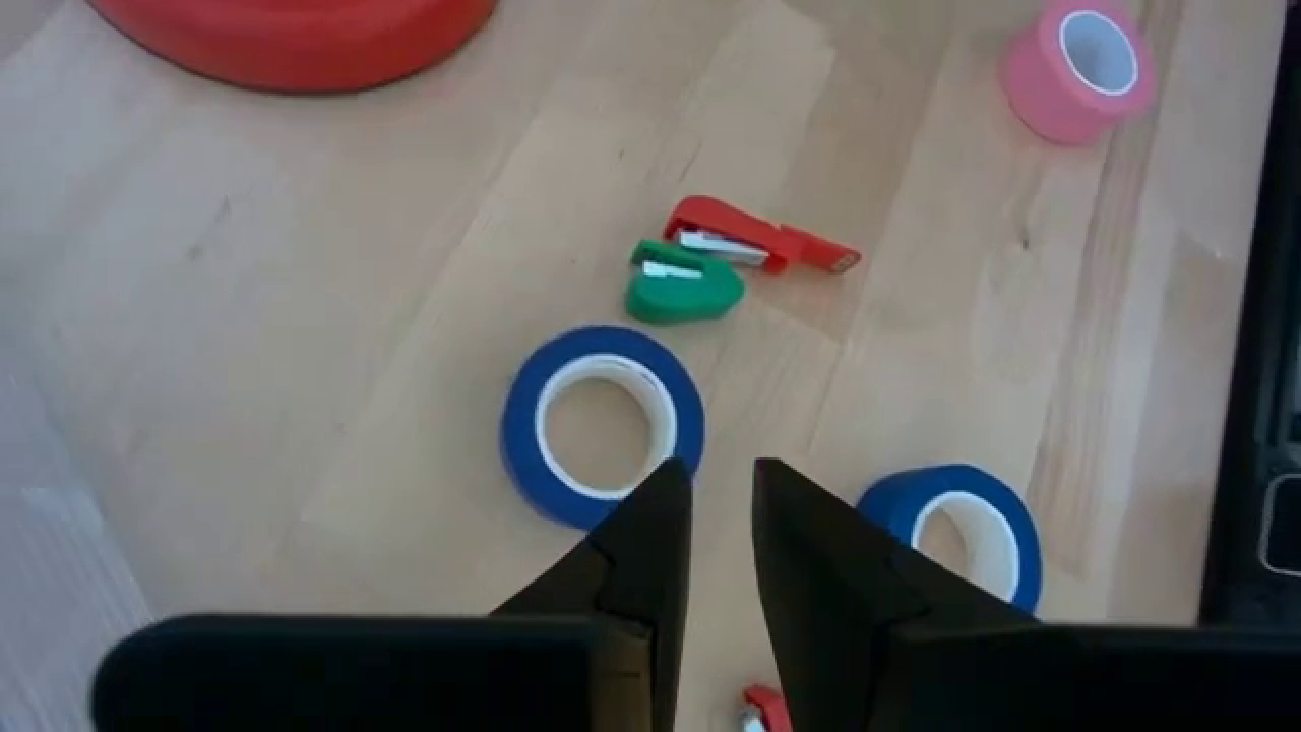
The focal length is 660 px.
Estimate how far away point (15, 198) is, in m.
0.194
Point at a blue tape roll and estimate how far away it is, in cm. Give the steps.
Location: (612, 354)
Opposite edges: (507, 469), (686, 372)
Span in the image = sqrt((686 - 507)^2 + (469 - 372)^2) = 204 px
Real span: about 6.4 cm
Distance = focal length * real span / span in the image = 660 * 6.4 / 204 = 20.7 cm
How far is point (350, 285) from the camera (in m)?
0.214
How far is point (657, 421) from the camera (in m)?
0.223
